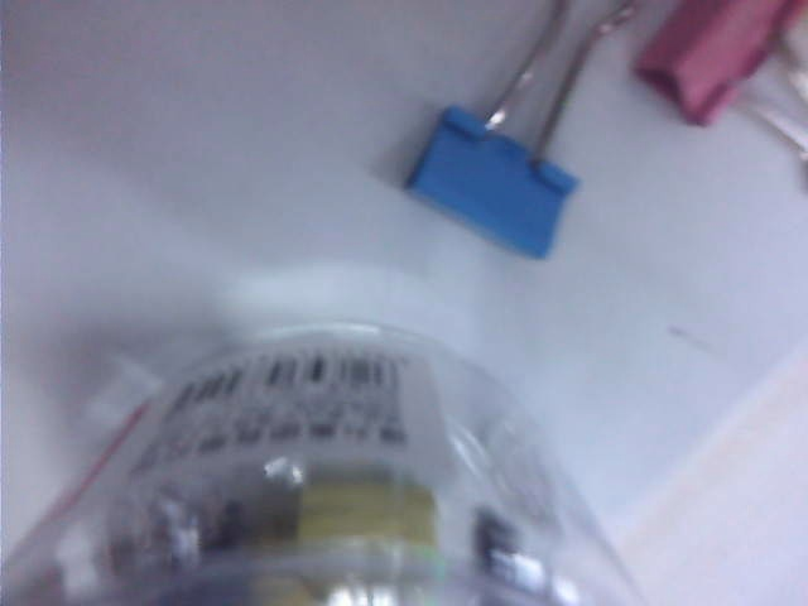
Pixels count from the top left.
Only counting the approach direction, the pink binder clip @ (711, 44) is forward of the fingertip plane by 3.4 centimeters.
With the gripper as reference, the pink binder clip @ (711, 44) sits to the right.
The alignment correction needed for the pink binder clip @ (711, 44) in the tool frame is 5.5 centimeters to the right and 7.1 centimeters up.
